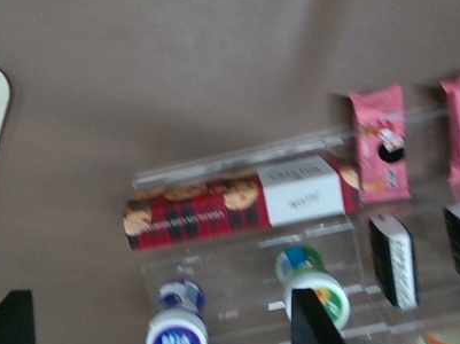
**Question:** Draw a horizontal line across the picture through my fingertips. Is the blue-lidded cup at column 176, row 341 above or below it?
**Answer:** below

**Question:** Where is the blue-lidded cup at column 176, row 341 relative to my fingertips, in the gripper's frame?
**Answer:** 8 millimeters left; 157 millimeters down; 225 millimeters forward

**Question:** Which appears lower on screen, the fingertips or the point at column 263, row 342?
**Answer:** the point at column 263, row 342

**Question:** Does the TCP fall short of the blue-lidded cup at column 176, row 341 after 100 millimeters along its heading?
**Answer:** yes

